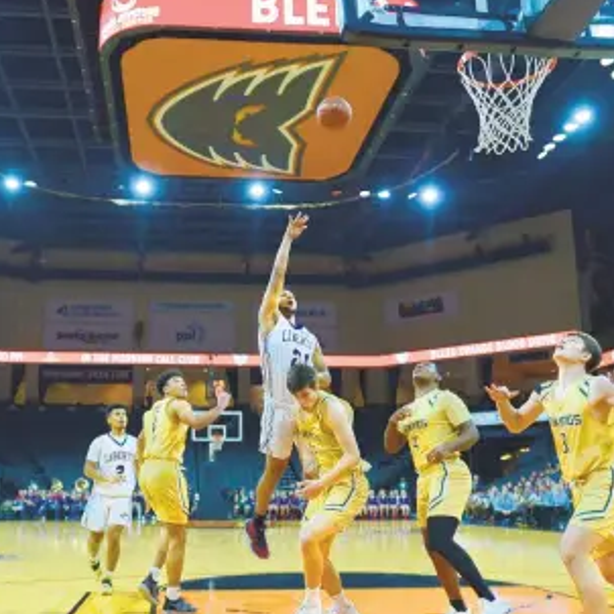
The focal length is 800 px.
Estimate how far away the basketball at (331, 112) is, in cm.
673.0
